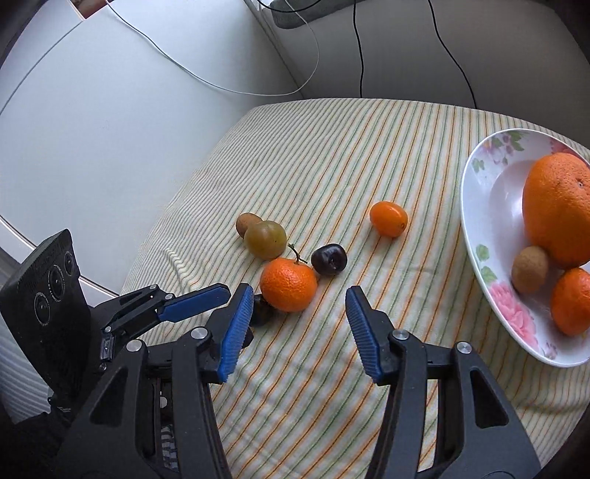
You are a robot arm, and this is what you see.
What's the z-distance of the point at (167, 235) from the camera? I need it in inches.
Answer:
~11.6 inches.
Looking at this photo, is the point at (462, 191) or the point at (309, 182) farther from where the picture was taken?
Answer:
The point at (309, 182).
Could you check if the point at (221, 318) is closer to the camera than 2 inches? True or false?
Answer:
False.
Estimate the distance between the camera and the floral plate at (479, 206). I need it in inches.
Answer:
~4.2 inches.
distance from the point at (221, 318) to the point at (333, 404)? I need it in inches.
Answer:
~3.5 inches.
